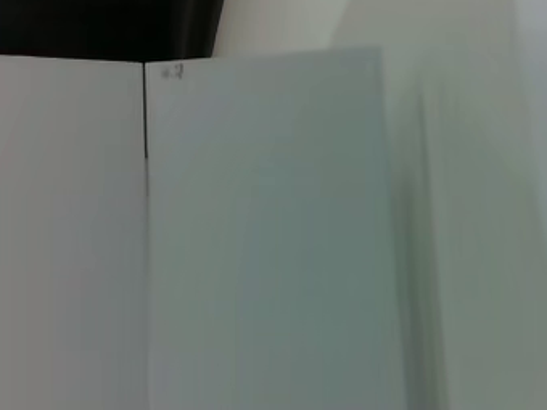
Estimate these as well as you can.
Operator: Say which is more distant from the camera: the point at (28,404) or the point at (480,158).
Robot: The point at (28,404).
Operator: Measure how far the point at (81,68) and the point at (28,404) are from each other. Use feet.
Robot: 1.7 ft.
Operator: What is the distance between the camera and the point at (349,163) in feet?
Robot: 4.8 ft.
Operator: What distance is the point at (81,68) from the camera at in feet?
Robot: 5.1 ft.
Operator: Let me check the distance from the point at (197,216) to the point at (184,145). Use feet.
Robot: 0.4 ft.
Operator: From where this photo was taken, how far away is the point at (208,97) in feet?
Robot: 5.0 ft.
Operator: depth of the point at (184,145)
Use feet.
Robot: 4.9 ft.
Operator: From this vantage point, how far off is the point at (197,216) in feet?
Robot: 4.8 ft.
